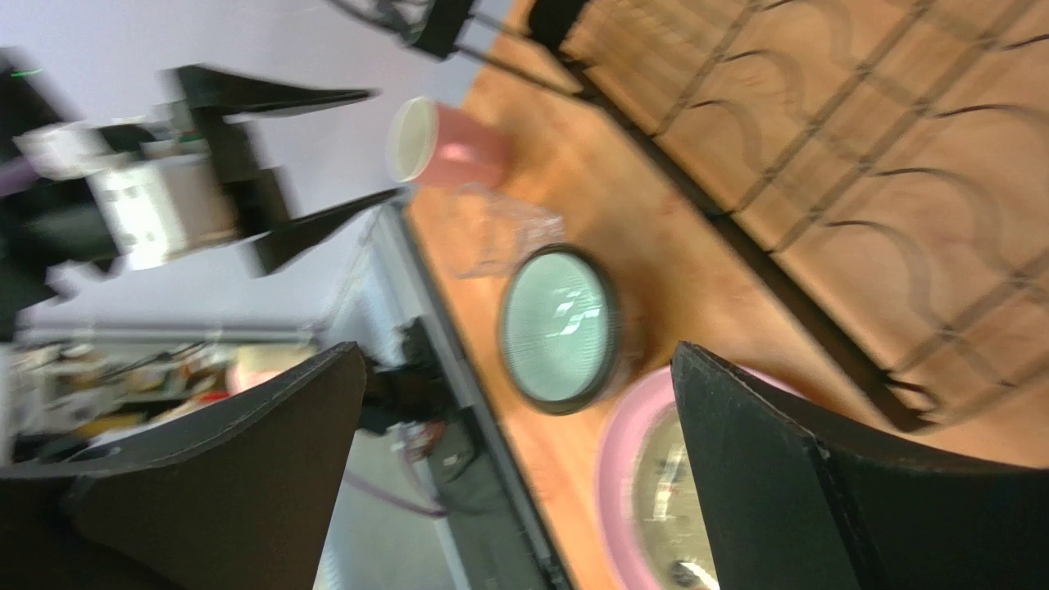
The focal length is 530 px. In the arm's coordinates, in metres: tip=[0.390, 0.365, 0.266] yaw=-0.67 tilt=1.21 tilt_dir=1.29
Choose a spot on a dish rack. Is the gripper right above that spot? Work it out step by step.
Dish rack: at (836, 117)
Where the gripper would land: (812, 364)
Gap right in the image ~ 0.030 m
Gap up in the image ~ 0.146 m
Image right, in the arm's axes = (cos(yaw), sin(yaw)) = (cos(-0.67), sin(-0.67)) = (0.784, -0.621)
Image up, in the arm's axes = (-sin(yaw), cos(yaw)) = (0.621, 0.784)
Move = gap right * image right + gap up * image up = 0.030 * (0.784, -0.621) + 0.146 * (0.621, 0.784) = (0.114, 0.096) m
Target = tip + move = (0.390, 0.365) + (0.114, 0.096) = (0.504, 0.461) m
Distance to move = sqrt(0.114**2 + 0.096**2) = 0.149 m
Lined up (within 0.02 m)? 0.149 >= 0.02, so no
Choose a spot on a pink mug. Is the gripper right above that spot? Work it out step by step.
Pink mug: at (449, 152)
Where the gripper would land: (812, 364)
Gap right in the image ~ -0.273 m
Gap up in the image ~ 0.202 m
Image right, in the arm's axes = (cos(yaw), sin(yaw)) = (cos(-0.67), sin(-0.67)) = (0.784, -0.621)
Image up, in the arm's axes = (-sin(yaw), cos(yaw)) = (0.621, 0.784)
Move = gap right * image right + gap up * image up = -0.273 * (0.784, -0.621) + 0.202 * (0.621, 0.784) = (-0.089, 0.328) m
Target = tip + move = (0.390, 0.365) + (-0.089, 0.328) = (0.301, 0.693) m
Distance to move = sqrt((-0.089)**2 + 0.328**2) = 0.340 m
Lined up (within 0.02 m)? 0.340 >= 0.02, so no
